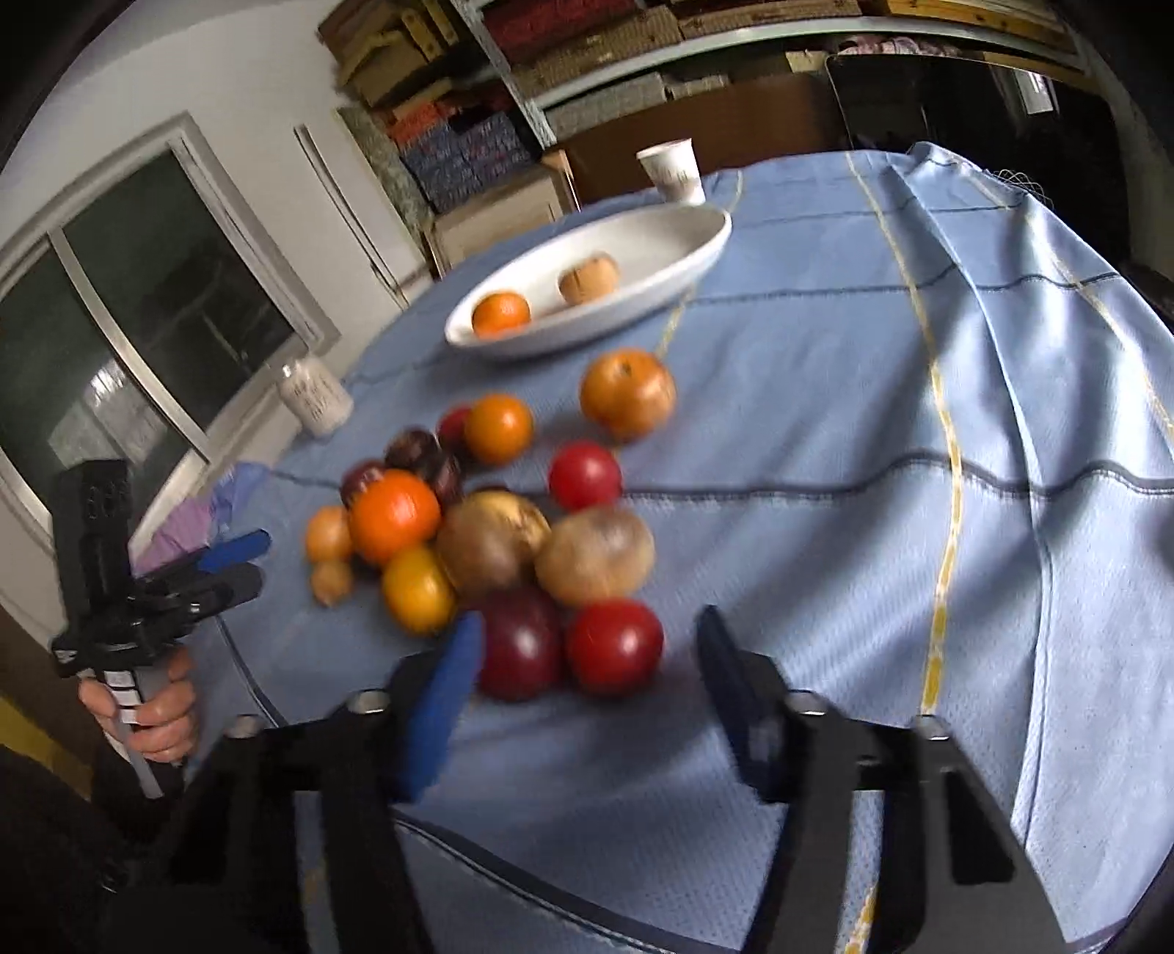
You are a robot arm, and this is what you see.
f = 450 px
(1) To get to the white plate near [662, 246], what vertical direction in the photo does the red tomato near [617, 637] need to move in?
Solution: up
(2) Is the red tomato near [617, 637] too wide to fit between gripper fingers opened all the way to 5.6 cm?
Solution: no
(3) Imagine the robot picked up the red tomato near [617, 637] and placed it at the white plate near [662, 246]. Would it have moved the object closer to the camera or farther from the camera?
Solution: farther
